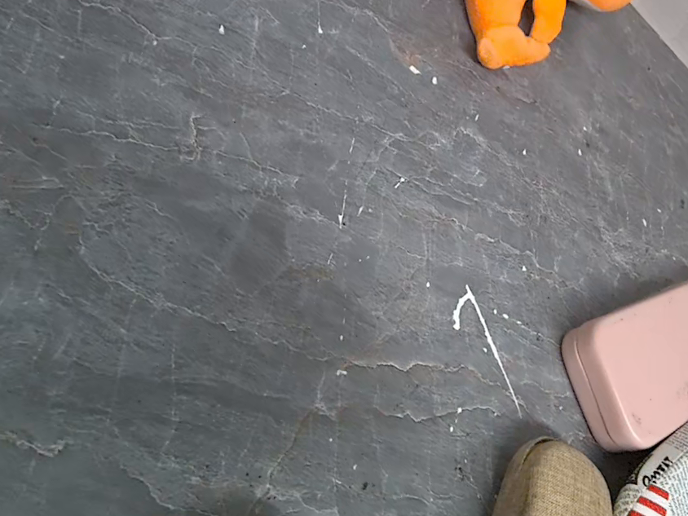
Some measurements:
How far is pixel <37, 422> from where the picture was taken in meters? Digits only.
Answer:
0.19
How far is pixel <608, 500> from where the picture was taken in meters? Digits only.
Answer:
0.24
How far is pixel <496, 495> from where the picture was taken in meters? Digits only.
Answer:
0.25
